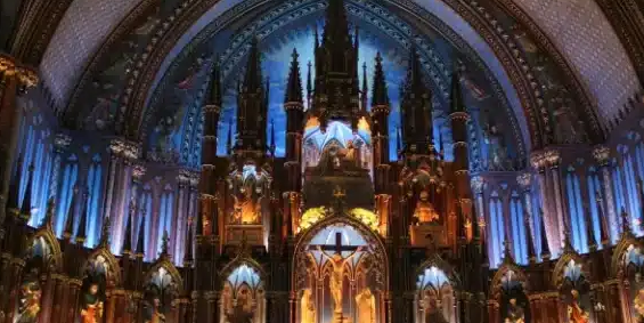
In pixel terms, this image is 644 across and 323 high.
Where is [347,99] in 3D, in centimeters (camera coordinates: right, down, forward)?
(92, -226, 3059)

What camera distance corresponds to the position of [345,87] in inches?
1216

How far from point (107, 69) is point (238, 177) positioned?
6152 millimetres

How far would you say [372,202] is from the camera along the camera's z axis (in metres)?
29.3

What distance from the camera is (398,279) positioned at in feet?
89.3

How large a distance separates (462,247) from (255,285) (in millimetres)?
7008

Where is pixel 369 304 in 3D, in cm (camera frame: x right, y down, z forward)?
(160, 476, 2770)

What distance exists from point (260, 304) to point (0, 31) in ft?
37.8

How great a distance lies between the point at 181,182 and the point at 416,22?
39.0 feet

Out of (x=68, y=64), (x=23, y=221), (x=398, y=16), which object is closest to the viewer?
(x=23, y=221)

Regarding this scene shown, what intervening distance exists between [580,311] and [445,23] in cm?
1328

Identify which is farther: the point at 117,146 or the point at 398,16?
the point at 398,16

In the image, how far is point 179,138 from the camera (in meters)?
31.8

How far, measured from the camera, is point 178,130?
31.9 m

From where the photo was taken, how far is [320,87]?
30806 millimetres

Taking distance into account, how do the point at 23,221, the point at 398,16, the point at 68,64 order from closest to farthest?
the point at 23,221
the point at 68,64
the point at 398,16

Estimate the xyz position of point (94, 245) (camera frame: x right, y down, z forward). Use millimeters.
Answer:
(-7376, 2734, 27209)

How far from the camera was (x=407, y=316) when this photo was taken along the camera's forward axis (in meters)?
26.7

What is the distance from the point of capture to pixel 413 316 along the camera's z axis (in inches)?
1055

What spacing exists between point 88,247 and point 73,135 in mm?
4217

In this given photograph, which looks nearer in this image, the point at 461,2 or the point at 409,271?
the point at 409,271

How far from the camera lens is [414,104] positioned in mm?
31062

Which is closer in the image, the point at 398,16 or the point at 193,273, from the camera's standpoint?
the point at 193,273
